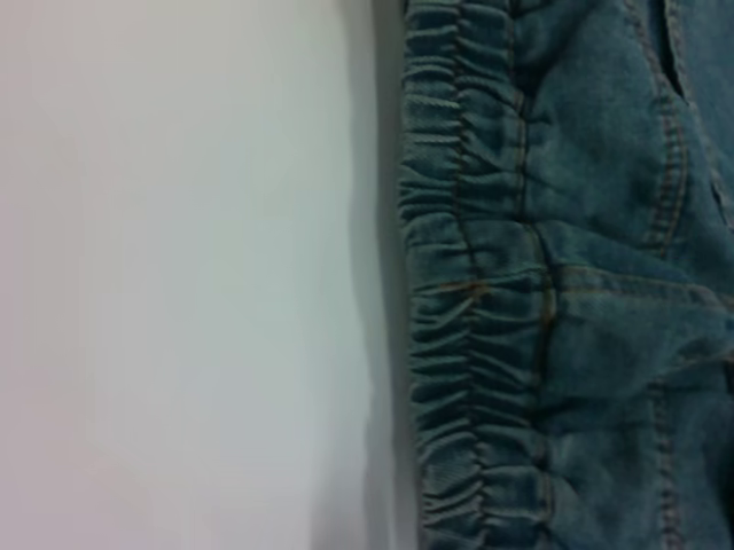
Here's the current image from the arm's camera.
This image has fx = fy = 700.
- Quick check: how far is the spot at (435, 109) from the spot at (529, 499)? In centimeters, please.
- About 11.5 centimeters, straight-line.
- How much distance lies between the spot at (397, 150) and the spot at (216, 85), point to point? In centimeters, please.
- Looks like 5.8 centimeters.
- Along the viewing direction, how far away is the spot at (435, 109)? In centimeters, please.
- Roughly 20.7 centimeters from the viewpoint.
